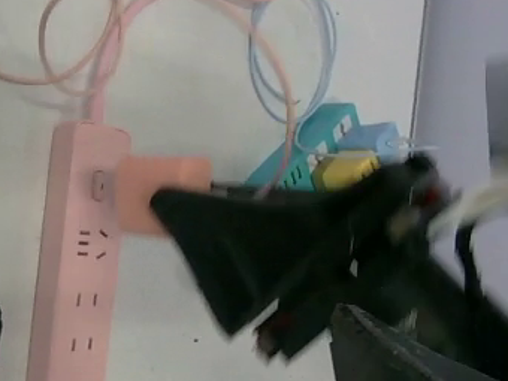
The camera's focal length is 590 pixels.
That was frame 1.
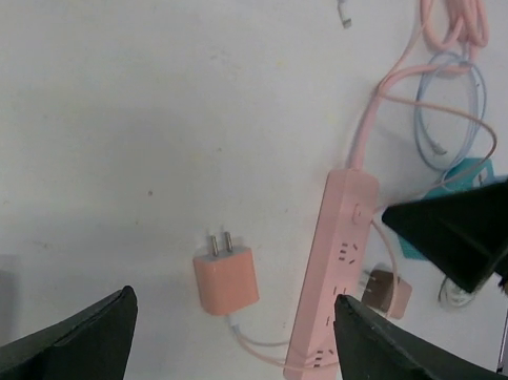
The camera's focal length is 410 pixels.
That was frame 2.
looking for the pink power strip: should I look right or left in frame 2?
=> right
